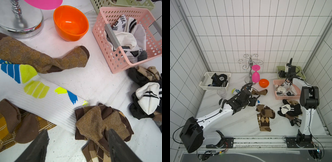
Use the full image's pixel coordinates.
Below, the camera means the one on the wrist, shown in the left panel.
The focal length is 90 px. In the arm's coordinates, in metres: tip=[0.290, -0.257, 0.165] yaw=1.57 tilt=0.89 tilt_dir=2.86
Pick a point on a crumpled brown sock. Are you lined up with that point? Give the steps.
Crumpled brown sock: pixel (95, 120)
Going straight down, the gripper lands at: (56, 125)
Gap right in the image ≈ 0.083 m
Gap up in the image ≈ 0.010 m
Image right, in the arm's axes = (cos(yaw), sin(yaw)) = (cos(1.57), sin(1.57)) = (0.001, 1.000)
Image up, in the arm's axes = (-sin(yaw), cos(yaw)) = (-1.000, 0.001)
Move = gap right · image right + gap up · image up = 0.083 · (0.001, 1.000) + 0.010 · (-1.000, 0.001) = (-0.010, 0.083) m
Goal = tip + move = (0.290, -0.257) + (-0.010, 0.083) = (0.280, -0.174) m
Length of the move = √((-0.010)² + 0.083²) = 0.084 m
Lined up (within 0.02 m)? 0.084 ≥ 0.02, so no
